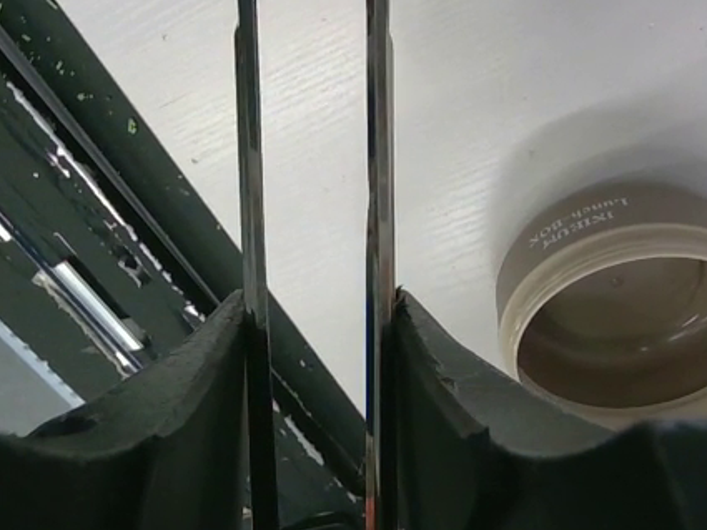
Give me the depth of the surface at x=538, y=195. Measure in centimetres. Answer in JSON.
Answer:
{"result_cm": 29.7}
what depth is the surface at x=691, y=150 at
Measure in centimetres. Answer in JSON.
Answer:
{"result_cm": 27.6}
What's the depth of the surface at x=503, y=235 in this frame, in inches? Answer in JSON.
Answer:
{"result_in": 12.3}
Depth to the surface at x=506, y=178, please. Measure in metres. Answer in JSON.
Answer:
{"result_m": 0.293}
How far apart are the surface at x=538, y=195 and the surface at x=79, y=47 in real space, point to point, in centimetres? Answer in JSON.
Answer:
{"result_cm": 22.1}
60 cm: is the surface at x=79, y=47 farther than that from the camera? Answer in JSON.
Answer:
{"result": false}
